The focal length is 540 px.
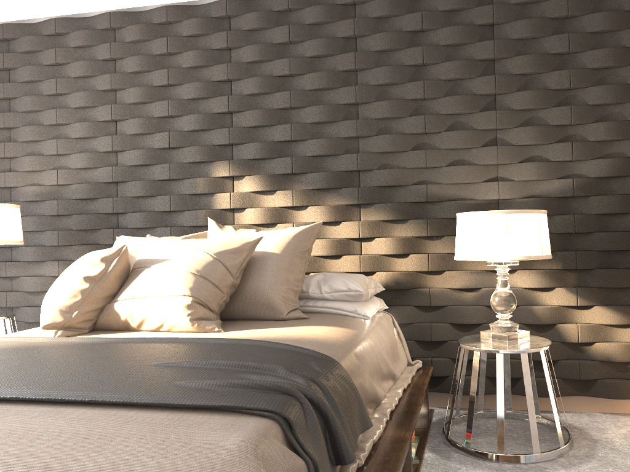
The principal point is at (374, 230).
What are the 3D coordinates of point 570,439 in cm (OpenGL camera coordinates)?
(91, -97, -251)

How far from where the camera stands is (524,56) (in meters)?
3.00

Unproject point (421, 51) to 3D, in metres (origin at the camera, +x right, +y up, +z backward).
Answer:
(0.27, 1.03, -3.11)

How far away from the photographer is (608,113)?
2956 mm

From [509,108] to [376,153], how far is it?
2.61 ft

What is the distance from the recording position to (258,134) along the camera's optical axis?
3317 millimetres

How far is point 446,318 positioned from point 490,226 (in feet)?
2.69

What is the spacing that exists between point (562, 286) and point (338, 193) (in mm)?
1379

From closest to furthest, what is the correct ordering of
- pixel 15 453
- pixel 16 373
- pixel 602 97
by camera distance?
pixel 15 453
pixel 16 373
pixel 602 97

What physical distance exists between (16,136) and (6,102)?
10.1 inches

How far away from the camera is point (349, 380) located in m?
1.79

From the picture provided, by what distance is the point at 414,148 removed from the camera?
314 centimetres

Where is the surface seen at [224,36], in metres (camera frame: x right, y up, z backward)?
(-0.92, 1.20, -3.33)

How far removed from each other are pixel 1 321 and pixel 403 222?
2.32 m

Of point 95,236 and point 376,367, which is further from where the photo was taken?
point 95,236

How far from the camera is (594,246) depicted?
9.65 feet

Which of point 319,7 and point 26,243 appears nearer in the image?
point 319,7

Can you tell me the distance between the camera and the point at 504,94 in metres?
3.06

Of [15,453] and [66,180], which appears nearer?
[15,453]

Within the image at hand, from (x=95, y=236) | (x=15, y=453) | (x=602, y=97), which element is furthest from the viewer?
(x=95, y=236)

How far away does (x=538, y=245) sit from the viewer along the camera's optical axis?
8.07ft

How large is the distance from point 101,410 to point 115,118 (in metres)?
2.64

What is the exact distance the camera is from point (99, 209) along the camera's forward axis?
3492 millimetres
